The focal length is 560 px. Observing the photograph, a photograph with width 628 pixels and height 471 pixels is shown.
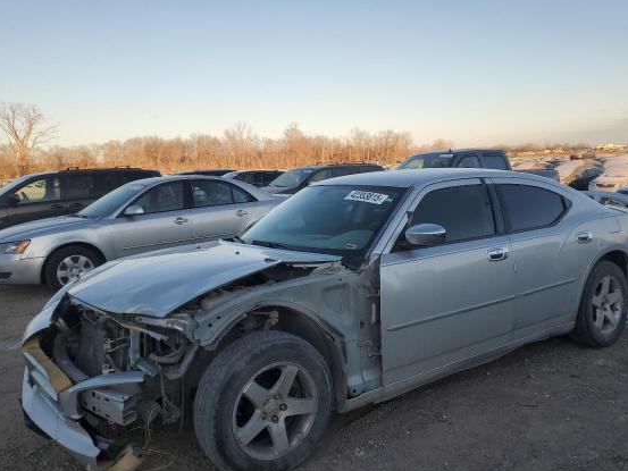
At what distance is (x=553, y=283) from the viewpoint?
4.28 meters

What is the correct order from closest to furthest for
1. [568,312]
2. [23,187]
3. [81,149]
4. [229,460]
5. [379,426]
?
[229,460] → [379,426] → [568,312] → [23,187] → [81,149]

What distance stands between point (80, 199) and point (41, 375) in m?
8.39

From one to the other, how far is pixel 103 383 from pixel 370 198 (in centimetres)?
210

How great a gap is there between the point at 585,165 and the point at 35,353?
21.4 meters

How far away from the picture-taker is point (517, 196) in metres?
4.32

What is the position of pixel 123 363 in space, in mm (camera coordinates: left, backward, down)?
(1038, -3045, 699)

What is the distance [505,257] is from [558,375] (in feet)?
3.64

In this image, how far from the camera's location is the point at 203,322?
2790 millimetres

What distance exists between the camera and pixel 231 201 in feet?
28.5

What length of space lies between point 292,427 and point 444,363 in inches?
44.9

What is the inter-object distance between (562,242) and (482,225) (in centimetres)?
85

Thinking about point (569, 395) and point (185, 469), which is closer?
point (185, 469)

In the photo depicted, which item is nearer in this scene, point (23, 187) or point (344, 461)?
point (344, 461)

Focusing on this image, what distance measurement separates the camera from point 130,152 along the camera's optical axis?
68.4m

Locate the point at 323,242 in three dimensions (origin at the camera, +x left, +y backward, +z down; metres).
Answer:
(-0.06, -3.72, 0.05)

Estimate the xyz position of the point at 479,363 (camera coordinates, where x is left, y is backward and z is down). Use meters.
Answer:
(-1.18, -3.93, 0.91)

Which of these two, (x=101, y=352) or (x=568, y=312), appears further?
(x=568, y=312)

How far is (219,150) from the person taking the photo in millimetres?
65491

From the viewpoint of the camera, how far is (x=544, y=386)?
4.06 m

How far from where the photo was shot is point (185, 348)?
285 cm

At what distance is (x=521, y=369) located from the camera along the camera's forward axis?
14.4ft

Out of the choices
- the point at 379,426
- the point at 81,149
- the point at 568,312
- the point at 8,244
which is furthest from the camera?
the point at 81,149
